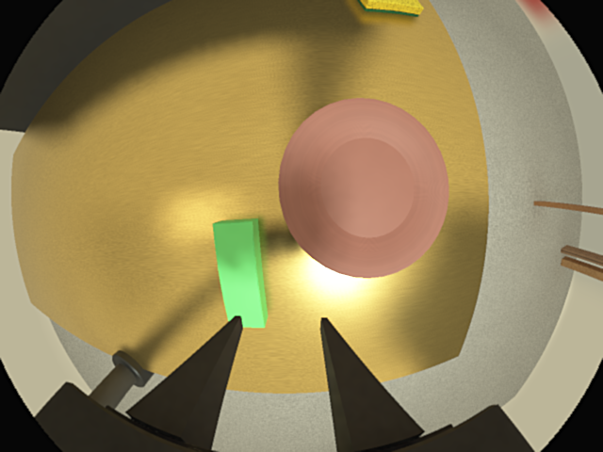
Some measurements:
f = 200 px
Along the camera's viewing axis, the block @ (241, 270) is 18.1 cm out.
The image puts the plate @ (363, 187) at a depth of 19.1 cm.
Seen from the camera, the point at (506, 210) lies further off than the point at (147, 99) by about 76.9 cm.
